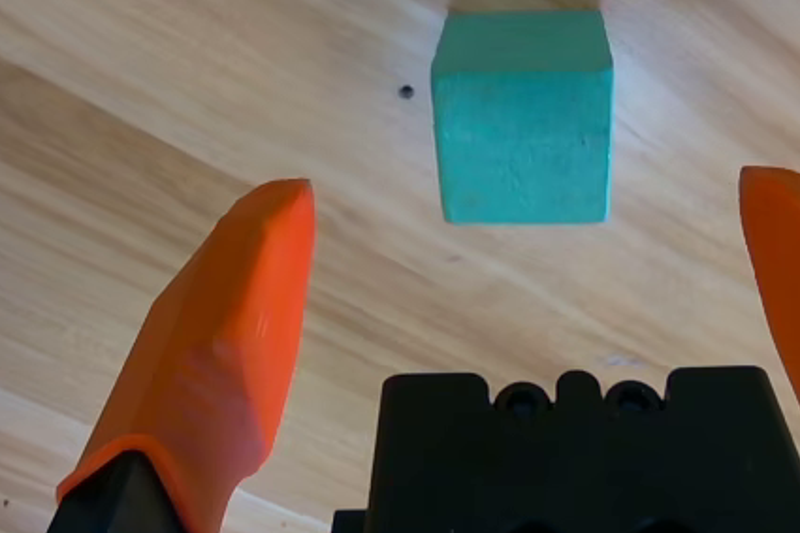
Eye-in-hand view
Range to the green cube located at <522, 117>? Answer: 16.4 cm
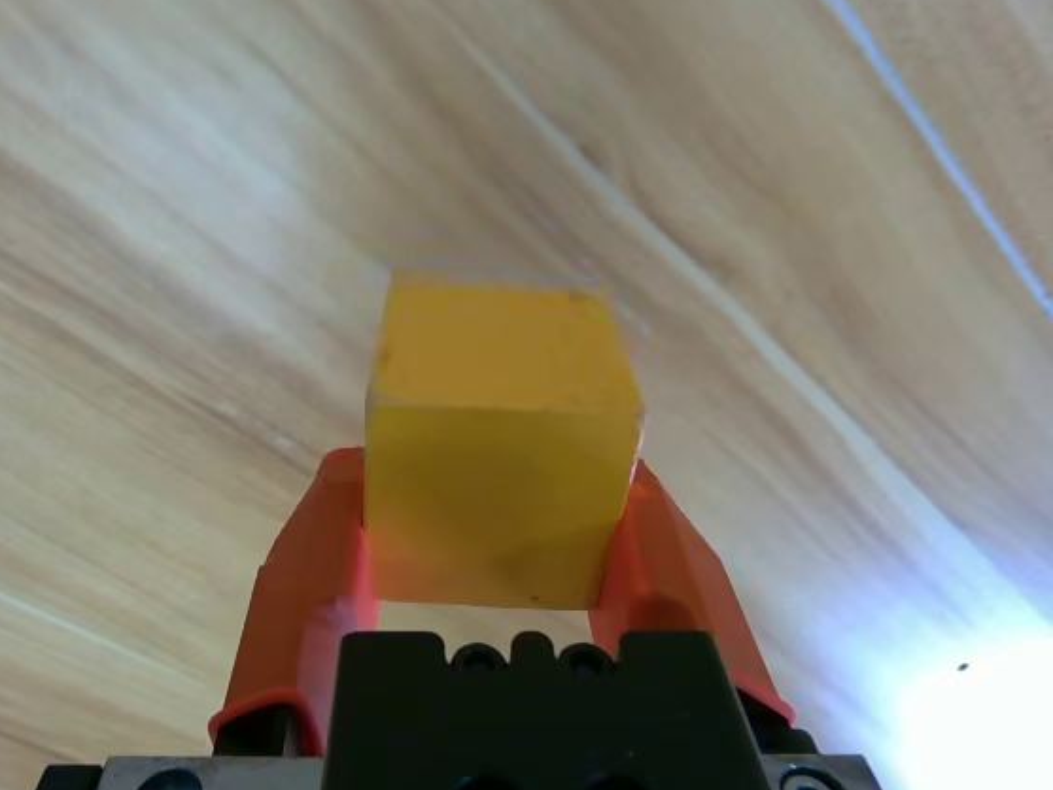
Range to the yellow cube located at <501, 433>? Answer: 11.2 cm
